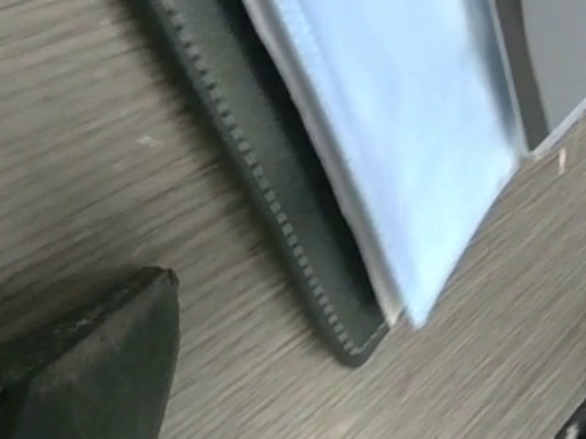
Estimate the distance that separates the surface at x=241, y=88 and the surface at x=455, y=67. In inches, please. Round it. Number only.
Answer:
2
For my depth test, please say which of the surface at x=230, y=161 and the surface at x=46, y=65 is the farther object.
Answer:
surface at x=230, y=161
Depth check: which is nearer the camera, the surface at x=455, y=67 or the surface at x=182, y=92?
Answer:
surface at x=182, y=92
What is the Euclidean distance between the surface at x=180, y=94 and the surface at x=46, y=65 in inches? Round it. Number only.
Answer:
1
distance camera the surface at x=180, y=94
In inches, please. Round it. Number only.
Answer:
6
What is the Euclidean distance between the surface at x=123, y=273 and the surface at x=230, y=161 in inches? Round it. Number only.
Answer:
1
